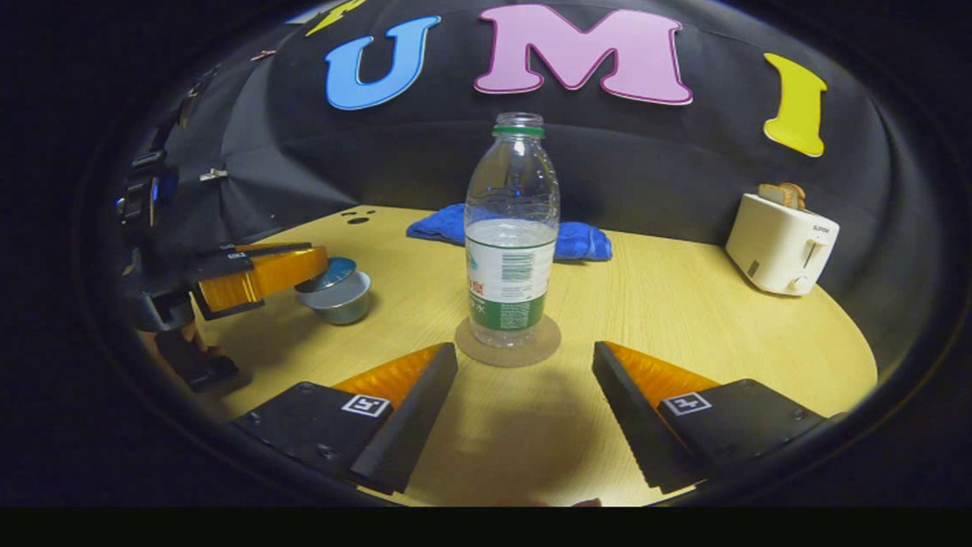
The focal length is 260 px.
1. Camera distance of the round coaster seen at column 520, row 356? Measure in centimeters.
21.2 centimeters.
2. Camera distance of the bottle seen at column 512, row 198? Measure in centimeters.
15.5 centimeters.
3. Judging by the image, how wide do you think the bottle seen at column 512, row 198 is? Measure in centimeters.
6.2 centimeters.
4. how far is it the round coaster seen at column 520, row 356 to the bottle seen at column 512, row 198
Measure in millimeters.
147 millimeters.
